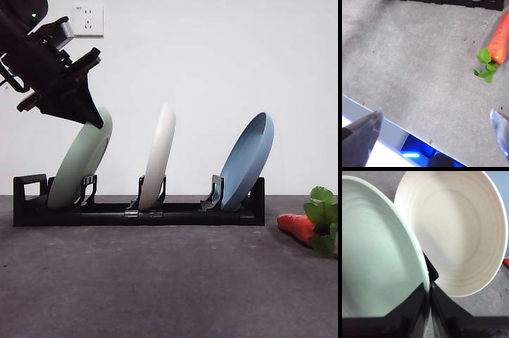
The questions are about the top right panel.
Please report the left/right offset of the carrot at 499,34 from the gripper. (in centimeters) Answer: 12.9 to the right
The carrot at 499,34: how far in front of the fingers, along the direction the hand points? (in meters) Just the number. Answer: 0.228
